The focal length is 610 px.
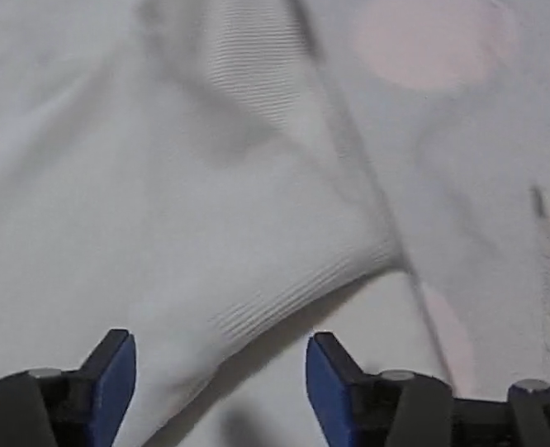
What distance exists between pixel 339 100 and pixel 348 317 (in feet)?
0.32

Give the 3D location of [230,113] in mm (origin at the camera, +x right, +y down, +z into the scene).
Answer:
(-20, -51, 285)

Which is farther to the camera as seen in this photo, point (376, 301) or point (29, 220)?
point (29, 220)

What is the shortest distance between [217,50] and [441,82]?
119mm

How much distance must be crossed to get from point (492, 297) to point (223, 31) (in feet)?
0.64

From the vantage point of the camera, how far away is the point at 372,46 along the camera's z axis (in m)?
0.27

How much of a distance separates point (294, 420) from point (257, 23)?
197 millimetres

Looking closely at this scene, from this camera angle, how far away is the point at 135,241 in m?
0.27

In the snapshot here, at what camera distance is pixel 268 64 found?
290 mm

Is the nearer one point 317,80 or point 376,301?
point 376,301

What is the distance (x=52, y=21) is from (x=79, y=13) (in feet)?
0.08

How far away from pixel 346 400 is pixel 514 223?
13.0 cm

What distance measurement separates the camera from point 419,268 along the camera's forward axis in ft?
0.72

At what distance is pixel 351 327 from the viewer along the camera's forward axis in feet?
0.72

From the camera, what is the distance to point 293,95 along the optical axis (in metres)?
0.28

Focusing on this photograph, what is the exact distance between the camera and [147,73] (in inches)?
12.61

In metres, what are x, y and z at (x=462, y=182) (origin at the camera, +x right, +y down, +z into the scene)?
(0.072, -0.015, 0.228)

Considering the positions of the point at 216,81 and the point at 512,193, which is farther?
the point at 216,81

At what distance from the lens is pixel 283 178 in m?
0.26

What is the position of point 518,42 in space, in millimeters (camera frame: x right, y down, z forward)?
(107, -77, 246)

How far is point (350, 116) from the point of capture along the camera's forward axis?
0.26m
